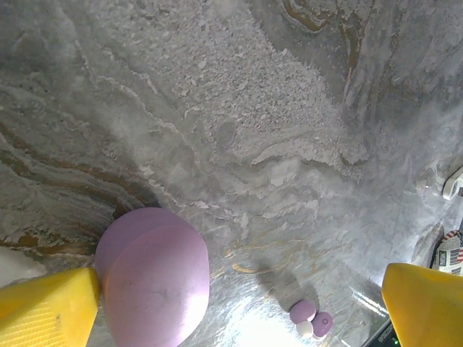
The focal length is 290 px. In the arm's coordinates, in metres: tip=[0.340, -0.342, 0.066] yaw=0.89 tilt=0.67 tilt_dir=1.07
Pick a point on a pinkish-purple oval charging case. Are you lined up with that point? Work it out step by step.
Pinkish-purple oval charging case: pixel (152, 260)
Where the gripper would land if it went straight down: (203, 249)
Offset right in the image ≈ -0.020 m
Offset up in the image ≈ 0.004 m
Image right, in the arm's axes = (cos(yaw), sin(yaw)) = (cos(0.89), sin(0.89)) = (0.629, 0.777)
Image up, in the arm's axes = (-sin(yaw), cos(yaw)) = (-0.777, 0.629)
Move = offset right * image right + offset up * image up = -0.020 * (0.629, 0.777) + 0.004 * (-0.777, 0.629) = (-0.016, -0.013) m
Target = tip + move = (0.340, -0.342) + (-0.016, -0.013) = (0.324, -0.355) m
Length of the move = sqrt((-0.016)^2 + (-0.013)^2) = 0.021 m
Lined up (within 0.02 m)? 0.021 >= 0.02, so no
